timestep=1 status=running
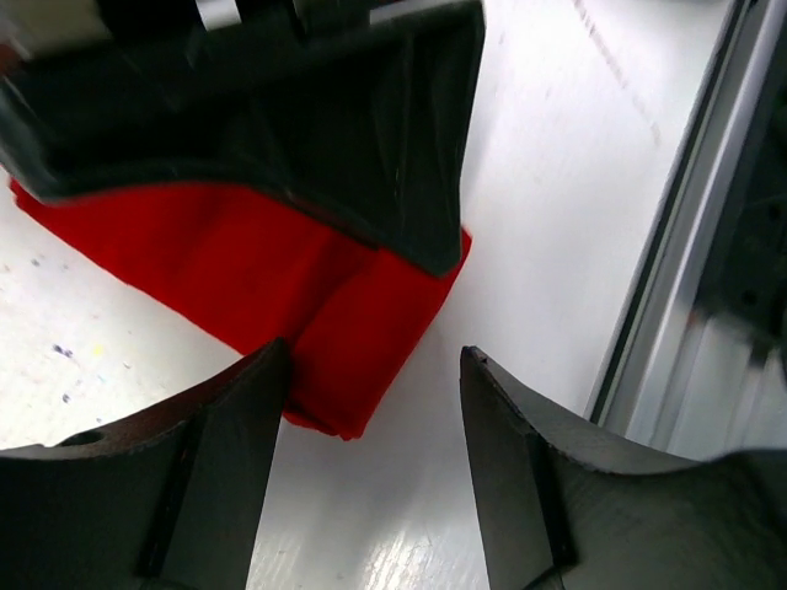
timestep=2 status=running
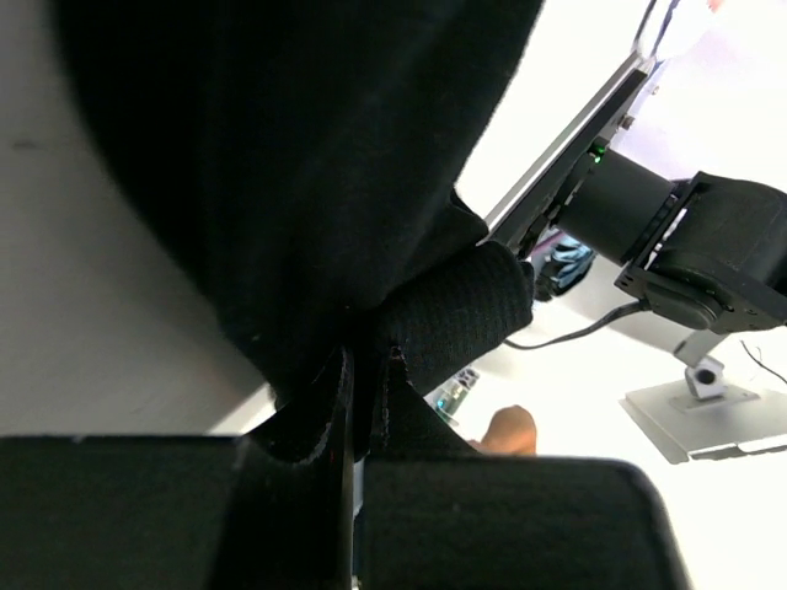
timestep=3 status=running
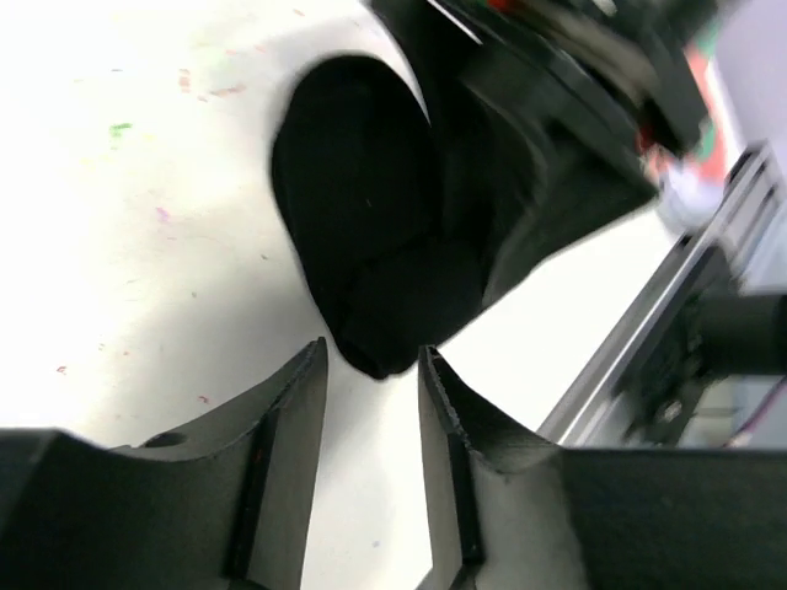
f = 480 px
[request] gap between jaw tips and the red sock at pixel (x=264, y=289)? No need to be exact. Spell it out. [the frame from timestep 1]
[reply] Two inches.
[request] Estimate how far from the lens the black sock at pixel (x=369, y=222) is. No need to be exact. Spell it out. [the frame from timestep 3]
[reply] Eight inches.
